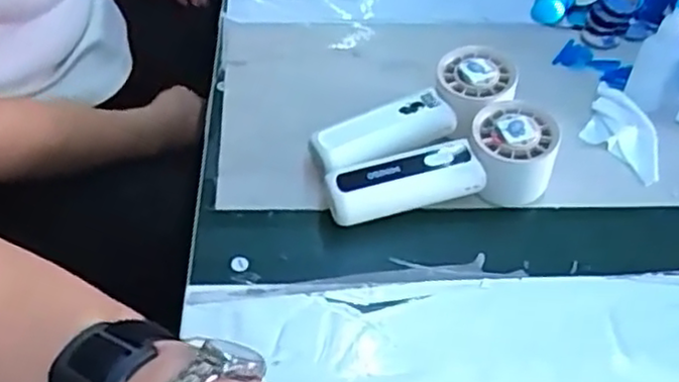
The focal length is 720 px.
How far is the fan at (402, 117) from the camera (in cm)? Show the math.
Edge pixels: (323, 171), (509, 61)
Actual size ≈ 15.4 cm
Size in pixels = √((509 - 323)² + (171 - 61)²) = 216 px
Distance = focal length · actual size / size in pixels = 720 · 15.4 / 216 = 51.3 cm
